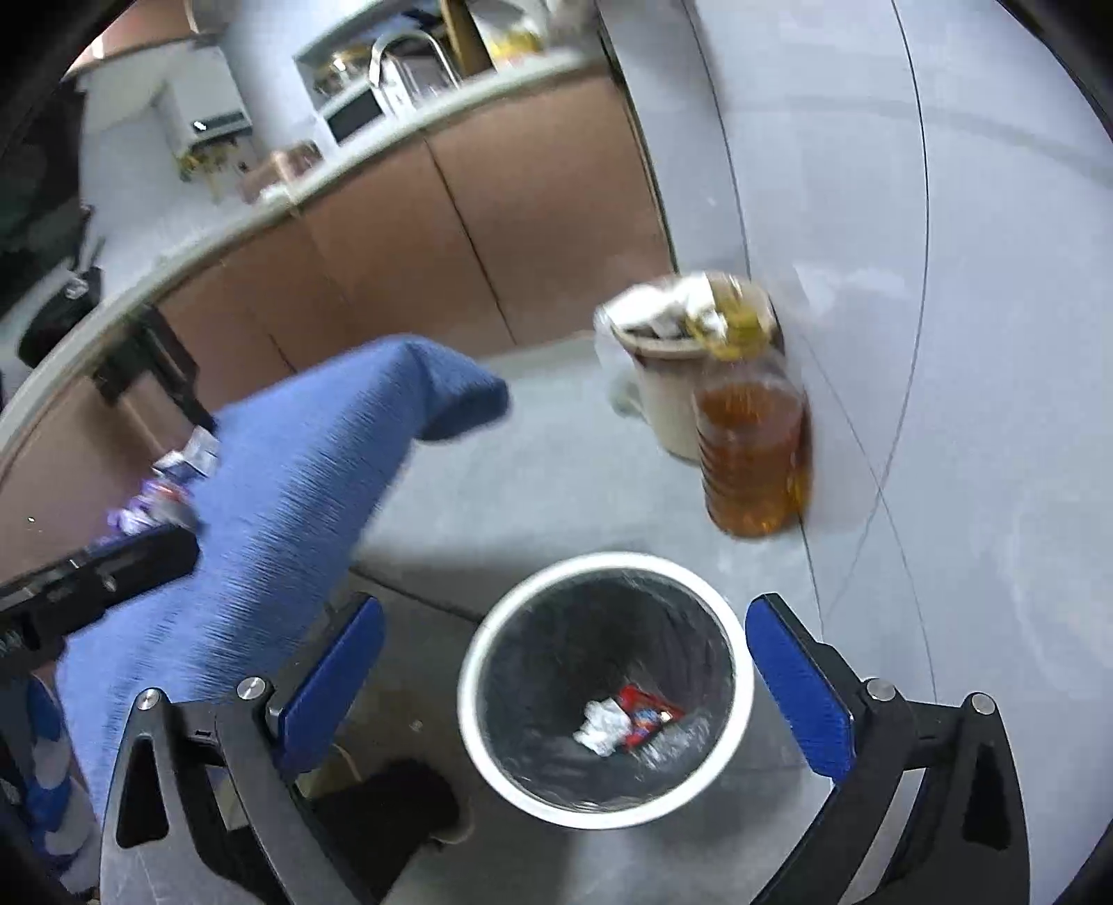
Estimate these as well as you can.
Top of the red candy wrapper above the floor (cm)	9.7
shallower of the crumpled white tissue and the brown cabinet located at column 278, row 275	crumpled white tissue
